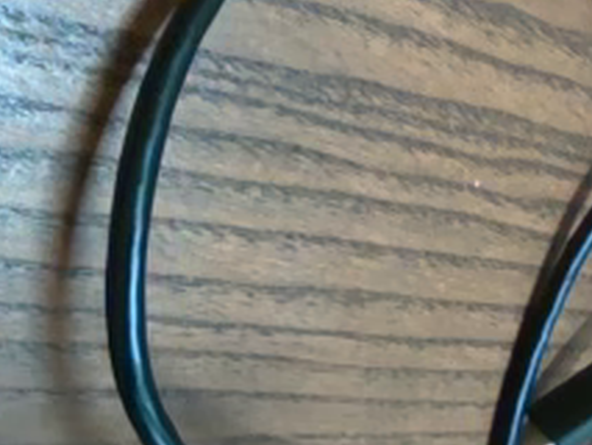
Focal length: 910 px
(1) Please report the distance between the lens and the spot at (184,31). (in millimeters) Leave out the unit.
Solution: 120
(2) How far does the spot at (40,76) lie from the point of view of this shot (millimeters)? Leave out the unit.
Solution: 112
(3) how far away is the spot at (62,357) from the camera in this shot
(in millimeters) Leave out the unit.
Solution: 117
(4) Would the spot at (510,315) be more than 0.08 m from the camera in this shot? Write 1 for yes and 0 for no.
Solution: 1
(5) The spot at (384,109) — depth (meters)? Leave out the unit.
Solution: 0.146
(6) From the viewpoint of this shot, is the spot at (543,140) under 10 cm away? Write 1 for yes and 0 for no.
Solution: 0
